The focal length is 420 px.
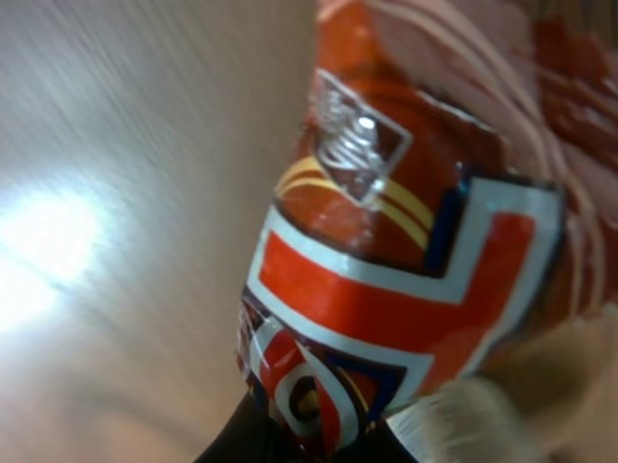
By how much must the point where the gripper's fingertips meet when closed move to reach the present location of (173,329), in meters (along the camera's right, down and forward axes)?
(-0.059, 0.011, 0.093)

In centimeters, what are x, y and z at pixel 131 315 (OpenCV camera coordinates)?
(-7.9, 3.8, 18.4)

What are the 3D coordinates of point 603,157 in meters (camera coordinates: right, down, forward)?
(0.117, -0.029, 0.167)

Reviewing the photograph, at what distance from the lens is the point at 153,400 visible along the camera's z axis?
0.21m

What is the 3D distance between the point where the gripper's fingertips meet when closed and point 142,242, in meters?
0.10

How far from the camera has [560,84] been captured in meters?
0.15

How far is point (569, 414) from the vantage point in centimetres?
23.6

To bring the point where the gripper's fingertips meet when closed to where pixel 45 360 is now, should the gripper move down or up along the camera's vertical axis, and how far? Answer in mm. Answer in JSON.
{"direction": "down", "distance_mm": 27}

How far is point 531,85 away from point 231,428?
0.503ft

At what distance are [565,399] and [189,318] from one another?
8.13 inches

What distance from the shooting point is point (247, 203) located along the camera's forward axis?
0.17 m

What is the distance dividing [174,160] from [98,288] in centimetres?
6.8

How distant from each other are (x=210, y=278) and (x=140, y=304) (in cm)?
3.4

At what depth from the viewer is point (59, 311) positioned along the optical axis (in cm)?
18.0

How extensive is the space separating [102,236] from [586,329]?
0.23 meters

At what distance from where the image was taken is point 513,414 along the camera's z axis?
0.23 metres

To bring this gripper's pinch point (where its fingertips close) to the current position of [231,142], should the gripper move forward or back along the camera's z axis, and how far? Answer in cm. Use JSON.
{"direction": "forward", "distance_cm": 6.0}

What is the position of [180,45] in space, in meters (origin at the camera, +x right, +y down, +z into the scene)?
(-0.043, -0.063, 0.139)

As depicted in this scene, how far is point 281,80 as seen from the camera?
0.481ft

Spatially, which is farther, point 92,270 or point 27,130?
point 92,270

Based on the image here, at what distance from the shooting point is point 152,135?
5.96 inches

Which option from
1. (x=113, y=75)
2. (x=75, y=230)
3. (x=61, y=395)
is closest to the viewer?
(x=113, y=75)

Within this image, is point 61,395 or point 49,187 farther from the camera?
point 61,395

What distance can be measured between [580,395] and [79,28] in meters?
0.29

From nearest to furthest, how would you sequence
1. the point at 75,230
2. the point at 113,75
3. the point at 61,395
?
1. the point at 113,75
2. the point at 75,230
3. the point at 61,395

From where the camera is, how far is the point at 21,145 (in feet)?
0.49

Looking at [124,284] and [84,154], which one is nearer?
[84,154]
